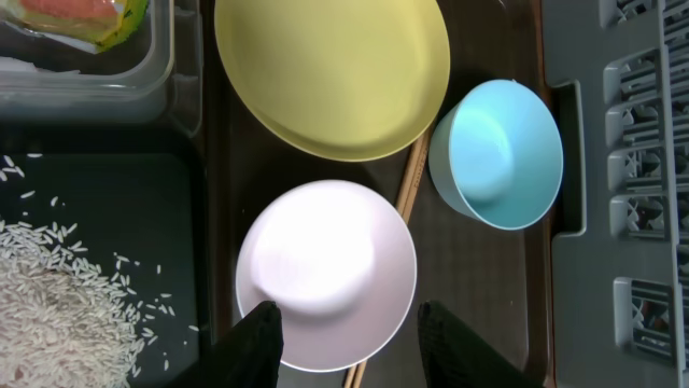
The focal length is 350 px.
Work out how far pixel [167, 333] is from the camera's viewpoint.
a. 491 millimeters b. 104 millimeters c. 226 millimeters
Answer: c
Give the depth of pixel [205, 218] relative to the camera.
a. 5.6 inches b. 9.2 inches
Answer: b
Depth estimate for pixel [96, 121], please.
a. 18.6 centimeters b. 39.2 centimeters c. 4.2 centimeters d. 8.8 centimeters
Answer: a
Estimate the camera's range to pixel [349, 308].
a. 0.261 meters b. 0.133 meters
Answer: a
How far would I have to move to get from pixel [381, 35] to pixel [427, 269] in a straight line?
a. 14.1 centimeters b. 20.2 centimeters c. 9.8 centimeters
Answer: b
